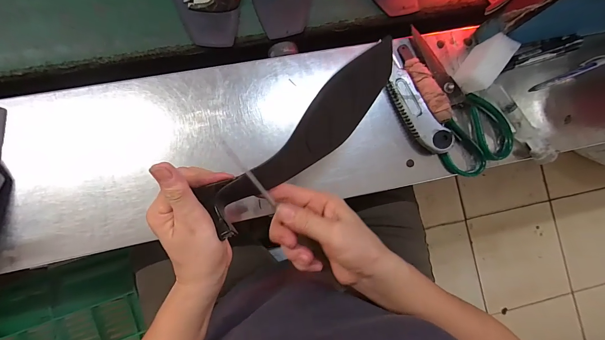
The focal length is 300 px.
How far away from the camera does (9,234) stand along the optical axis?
340 millimetres

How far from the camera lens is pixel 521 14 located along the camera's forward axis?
0.332 metres

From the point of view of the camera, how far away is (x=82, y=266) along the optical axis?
0.561 meters

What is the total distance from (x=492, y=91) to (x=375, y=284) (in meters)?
0.303

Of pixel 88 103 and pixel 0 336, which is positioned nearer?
pixel 88 103

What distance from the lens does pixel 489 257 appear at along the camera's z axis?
1.347 meters

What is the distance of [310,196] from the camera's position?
0.295 meters

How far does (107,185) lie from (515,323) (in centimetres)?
167.6

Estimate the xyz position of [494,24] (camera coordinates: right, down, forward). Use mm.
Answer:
(247, -188, 387)

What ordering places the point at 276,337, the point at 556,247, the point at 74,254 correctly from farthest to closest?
the point at 556,247 > the point at 74,254 > the point at 276,337

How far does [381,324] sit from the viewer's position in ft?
0.791

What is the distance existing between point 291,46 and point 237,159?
0.176m

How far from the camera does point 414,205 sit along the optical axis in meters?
0.490

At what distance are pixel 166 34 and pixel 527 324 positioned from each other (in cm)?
174.6

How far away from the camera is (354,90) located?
0.916ft

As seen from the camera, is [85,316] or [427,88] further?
[85,316]

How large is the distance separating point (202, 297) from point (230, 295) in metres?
0.162

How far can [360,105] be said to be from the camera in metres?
0.300

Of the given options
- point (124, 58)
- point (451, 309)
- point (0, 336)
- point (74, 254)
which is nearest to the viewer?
point (451, 309)

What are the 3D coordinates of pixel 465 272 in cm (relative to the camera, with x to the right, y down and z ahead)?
(67.2, 42.3, 123.4)

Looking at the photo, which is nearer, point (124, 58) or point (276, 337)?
point (276, 337)

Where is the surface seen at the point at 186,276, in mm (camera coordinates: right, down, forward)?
(-100, 92, 259)

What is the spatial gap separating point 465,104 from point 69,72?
0.519 m
